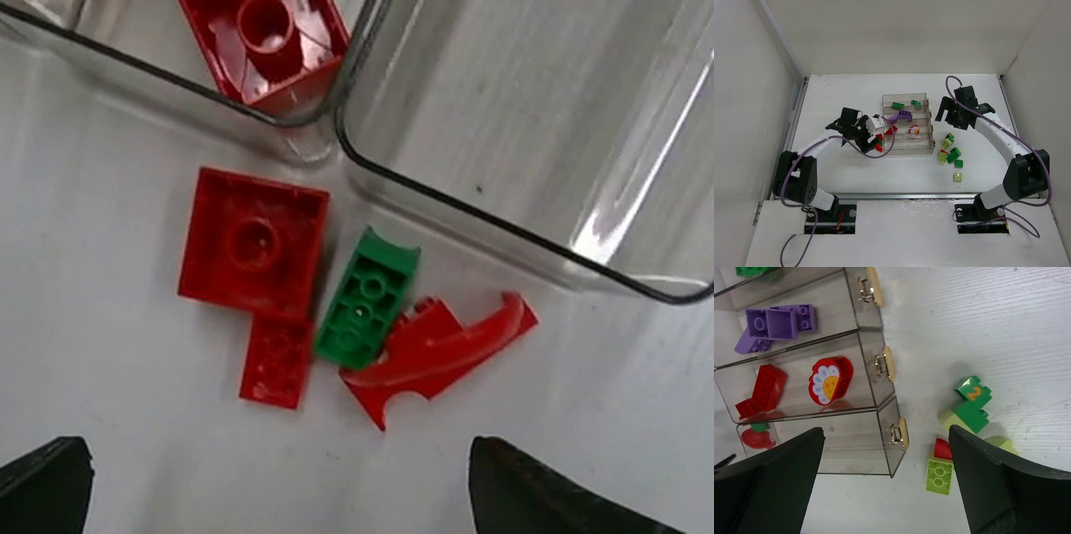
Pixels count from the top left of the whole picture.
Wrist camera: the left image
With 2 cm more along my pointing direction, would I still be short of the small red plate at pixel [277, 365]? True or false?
True
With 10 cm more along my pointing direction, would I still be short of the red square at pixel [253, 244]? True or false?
False
